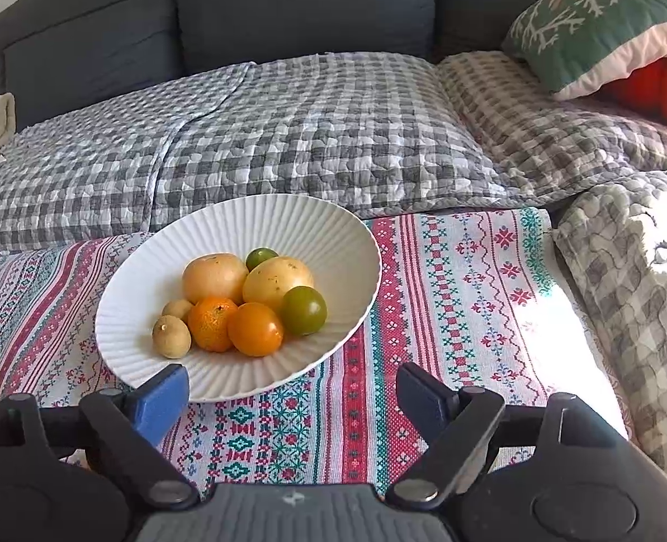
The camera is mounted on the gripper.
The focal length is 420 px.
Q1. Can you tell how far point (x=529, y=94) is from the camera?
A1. around 18.5 in

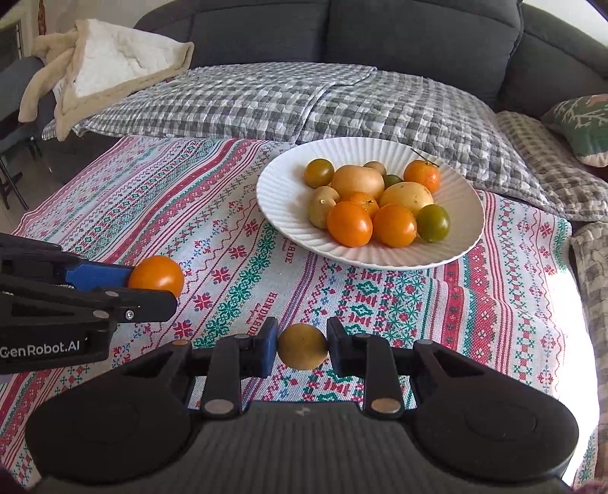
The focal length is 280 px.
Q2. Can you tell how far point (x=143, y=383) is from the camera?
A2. around 2.3 in

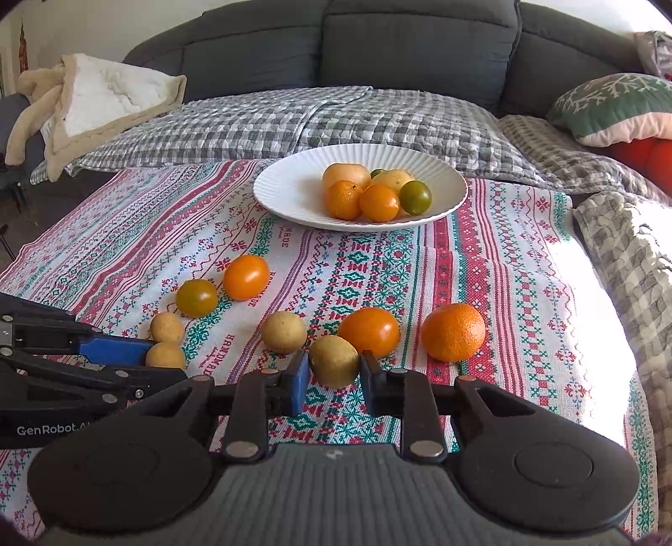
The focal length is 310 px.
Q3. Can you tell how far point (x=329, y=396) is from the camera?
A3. around 6.6 in

